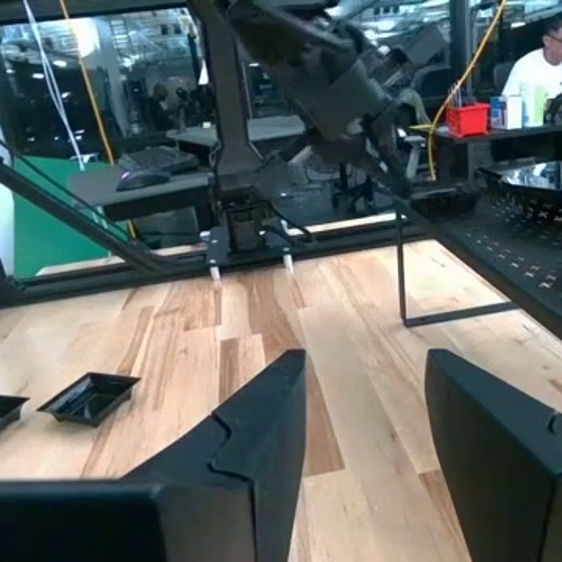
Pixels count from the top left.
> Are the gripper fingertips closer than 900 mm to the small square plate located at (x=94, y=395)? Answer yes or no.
Yes.
